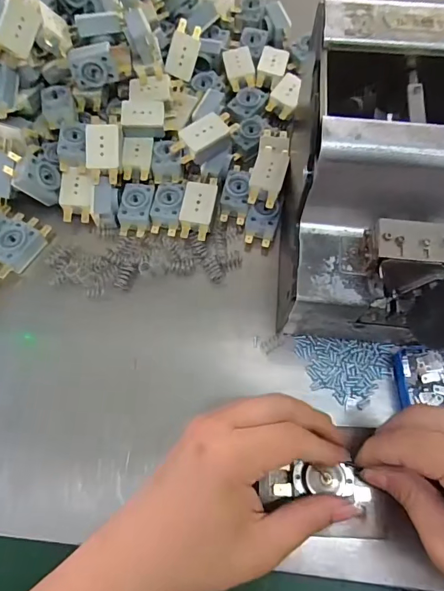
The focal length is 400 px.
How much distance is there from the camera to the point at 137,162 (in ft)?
1.177

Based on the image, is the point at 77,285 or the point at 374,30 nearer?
the point at 374,30

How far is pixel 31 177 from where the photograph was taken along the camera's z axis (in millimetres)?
331

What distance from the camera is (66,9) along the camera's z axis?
0.386 metres

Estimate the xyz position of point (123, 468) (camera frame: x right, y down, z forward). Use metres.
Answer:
(-0.070, 0.122, 0.284)

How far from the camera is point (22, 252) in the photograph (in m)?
0.334

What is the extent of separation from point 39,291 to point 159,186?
0.133 metres

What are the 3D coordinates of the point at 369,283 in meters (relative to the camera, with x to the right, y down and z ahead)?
(0.090, -0.007, 0.247)

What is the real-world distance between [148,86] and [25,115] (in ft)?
0.372

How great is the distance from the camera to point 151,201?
0.346 metres

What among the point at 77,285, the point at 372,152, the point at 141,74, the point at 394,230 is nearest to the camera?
the point at 372,152

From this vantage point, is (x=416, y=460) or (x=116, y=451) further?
(x=116, y=451)

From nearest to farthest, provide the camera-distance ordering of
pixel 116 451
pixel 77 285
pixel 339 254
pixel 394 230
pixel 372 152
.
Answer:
pixel 372 152
pixel 394 230
pixel 339 254
pixel 116 451
pixel 77 285

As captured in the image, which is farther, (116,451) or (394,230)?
(116,451)

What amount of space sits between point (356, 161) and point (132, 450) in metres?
0.239

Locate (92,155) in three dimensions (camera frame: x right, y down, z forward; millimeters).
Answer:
(-107, -116, 334)

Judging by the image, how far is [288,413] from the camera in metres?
0.237

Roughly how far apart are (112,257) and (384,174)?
0.217 meters

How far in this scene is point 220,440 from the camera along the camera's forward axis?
0.216 meters

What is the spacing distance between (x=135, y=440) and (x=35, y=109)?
30.3 cm

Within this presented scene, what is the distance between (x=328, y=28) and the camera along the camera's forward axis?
23.9 cm

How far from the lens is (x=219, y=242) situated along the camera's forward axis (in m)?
0.346

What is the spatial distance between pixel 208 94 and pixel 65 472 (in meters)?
0.343
